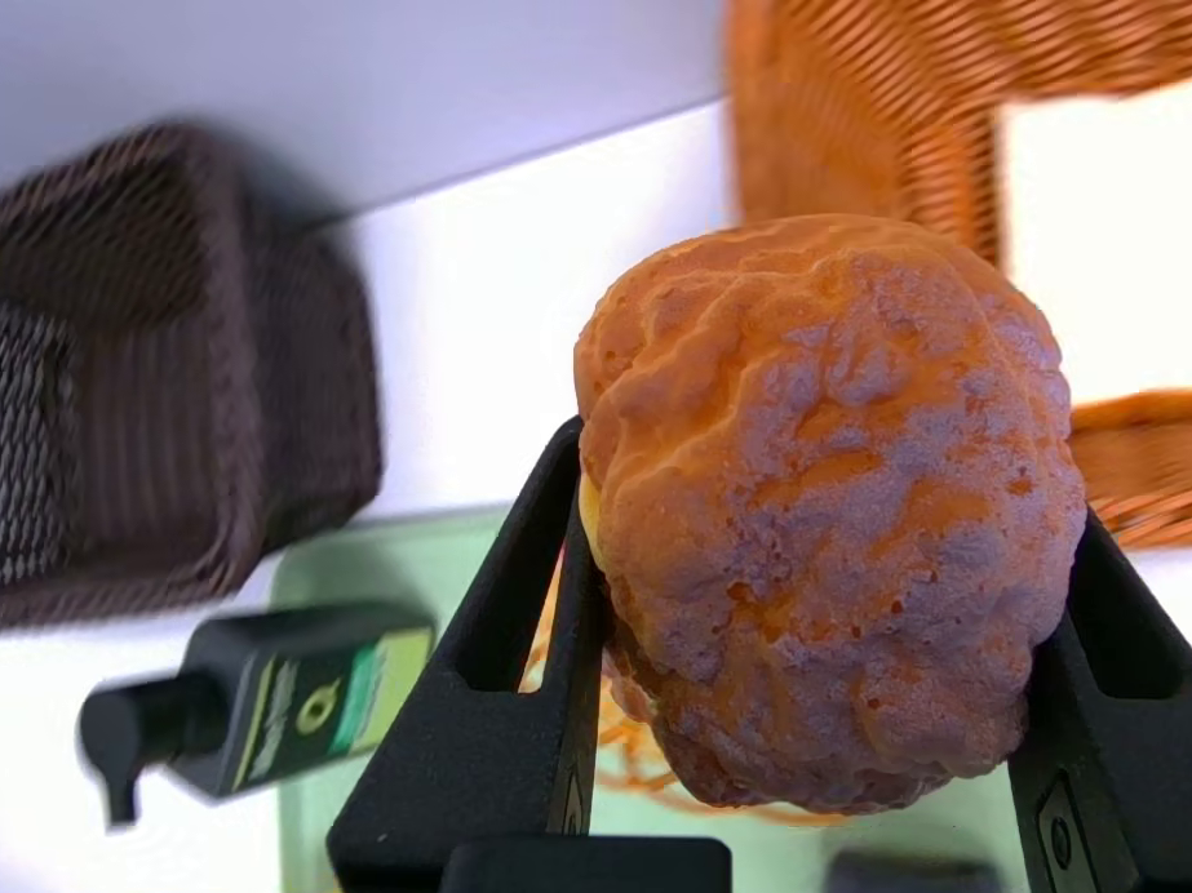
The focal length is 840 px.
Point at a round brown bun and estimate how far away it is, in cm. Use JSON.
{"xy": [834, 485], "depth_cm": 8.0}
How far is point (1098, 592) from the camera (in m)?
0.101
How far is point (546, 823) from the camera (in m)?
0.071
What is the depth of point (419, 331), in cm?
41.7
